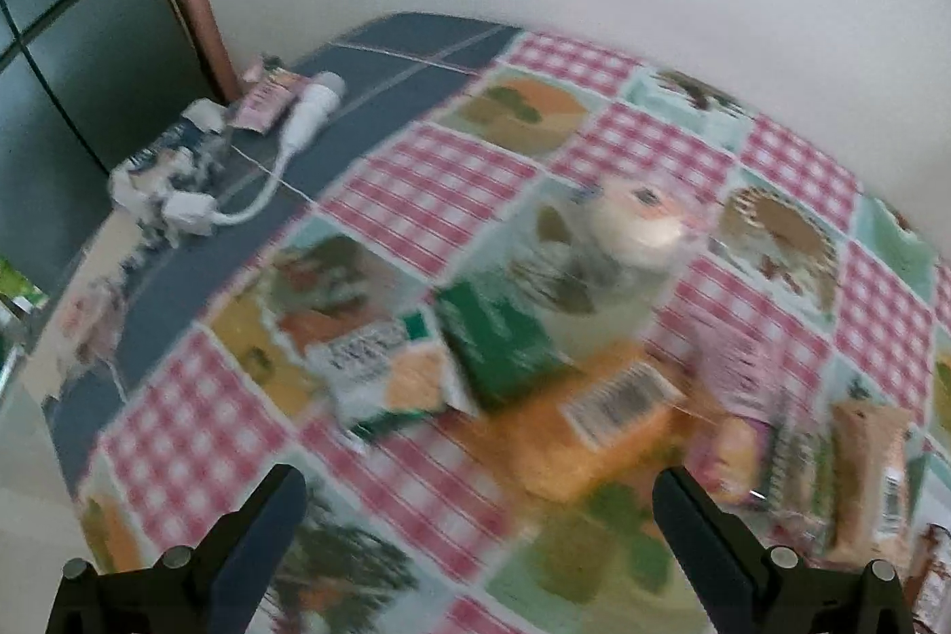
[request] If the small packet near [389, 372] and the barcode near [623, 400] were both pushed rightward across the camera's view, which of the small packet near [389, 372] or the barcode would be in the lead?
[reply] The barcode.
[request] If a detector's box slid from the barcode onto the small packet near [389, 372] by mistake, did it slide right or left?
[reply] Left.
